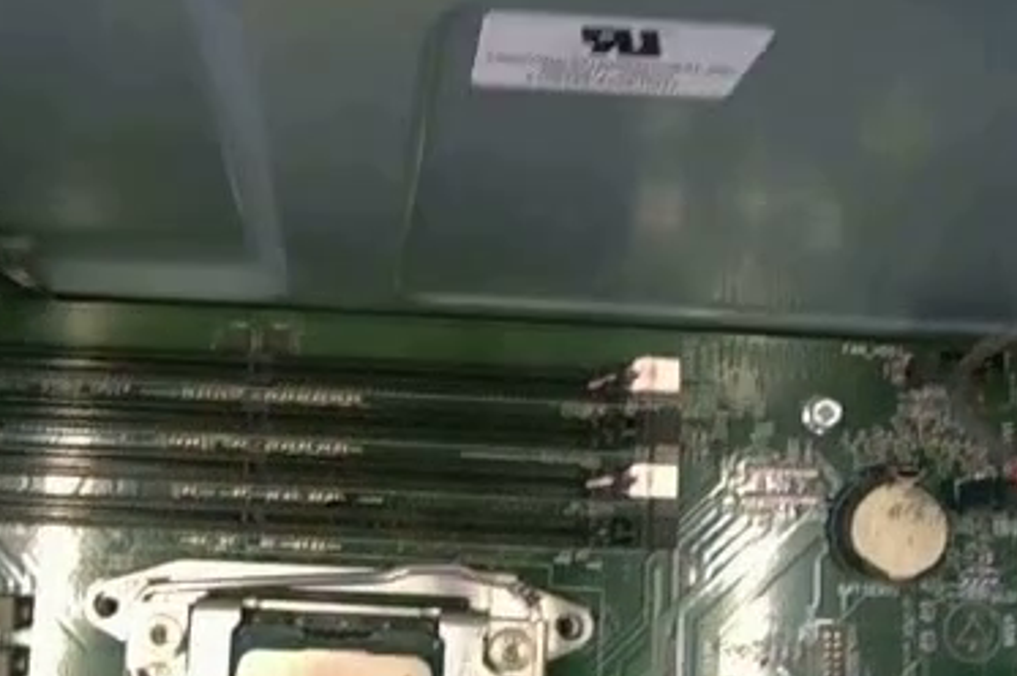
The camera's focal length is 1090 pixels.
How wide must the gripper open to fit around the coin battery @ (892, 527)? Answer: 2.3 cm
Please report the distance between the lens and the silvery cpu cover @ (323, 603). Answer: 21.5 cm
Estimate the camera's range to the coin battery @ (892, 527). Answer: 21.8 cm
